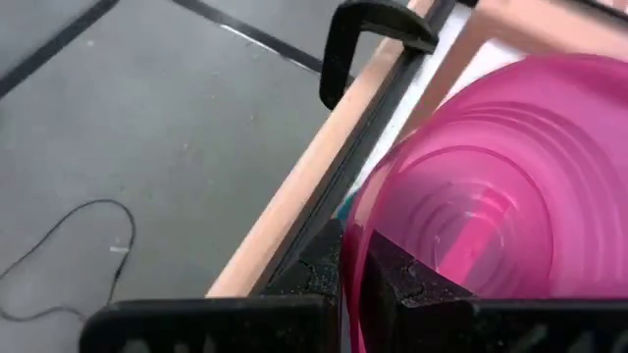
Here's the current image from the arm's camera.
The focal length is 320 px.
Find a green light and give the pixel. Not found
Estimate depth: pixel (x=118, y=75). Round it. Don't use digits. Fifty-one inches
